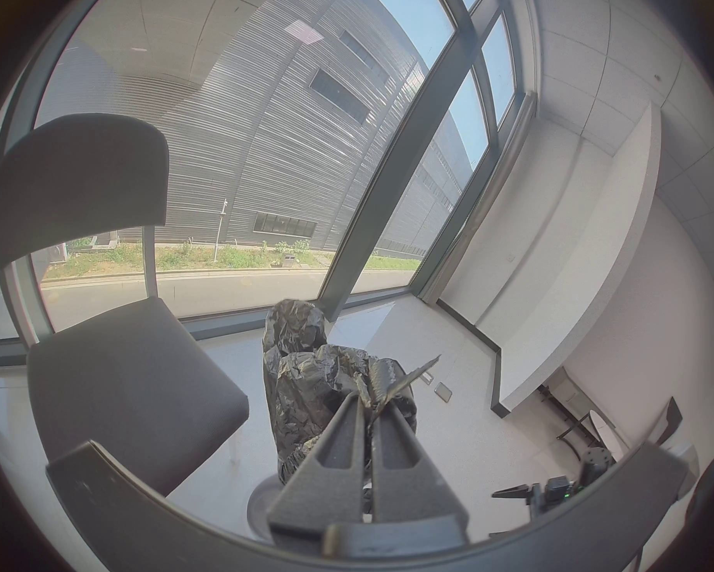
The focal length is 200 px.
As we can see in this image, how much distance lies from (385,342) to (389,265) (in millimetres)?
711

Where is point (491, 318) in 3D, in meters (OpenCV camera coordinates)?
(1.682, 0.414, 2.200)

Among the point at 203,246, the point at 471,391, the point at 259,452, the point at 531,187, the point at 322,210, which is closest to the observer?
the point at 259,452

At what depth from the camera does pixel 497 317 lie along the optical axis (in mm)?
2154

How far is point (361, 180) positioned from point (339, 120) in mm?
343

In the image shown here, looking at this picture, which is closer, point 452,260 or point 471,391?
point 471,391

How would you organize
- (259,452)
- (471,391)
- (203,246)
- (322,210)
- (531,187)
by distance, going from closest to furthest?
1. (259,452)
2. (203,246)
3. (322,210)
4. (471,391)
5. (531,187)

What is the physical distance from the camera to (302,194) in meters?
0.814

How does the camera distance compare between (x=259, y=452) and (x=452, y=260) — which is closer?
(x=259, y=452)

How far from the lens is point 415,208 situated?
1.499m

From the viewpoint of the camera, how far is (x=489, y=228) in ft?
6.852

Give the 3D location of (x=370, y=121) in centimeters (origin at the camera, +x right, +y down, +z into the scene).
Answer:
(5.8, -77.1, 77.5)

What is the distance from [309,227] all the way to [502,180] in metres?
2.158

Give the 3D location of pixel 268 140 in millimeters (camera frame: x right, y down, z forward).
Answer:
(-311, -505, 570)

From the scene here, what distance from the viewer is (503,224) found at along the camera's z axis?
199.6 centimetres

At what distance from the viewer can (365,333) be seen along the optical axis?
54.33 inches

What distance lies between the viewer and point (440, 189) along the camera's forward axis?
1588 mm

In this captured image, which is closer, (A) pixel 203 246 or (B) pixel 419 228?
(A) pixel 203 246

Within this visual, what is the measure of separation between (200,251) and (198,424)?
64.3 cm

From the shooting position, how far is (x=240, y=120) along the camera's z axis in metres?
0.462

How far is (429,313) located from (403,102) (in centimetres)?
198.9

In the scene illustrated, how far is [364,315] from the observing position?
5.175 ft

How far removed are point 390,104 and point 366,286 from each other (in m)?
1.307
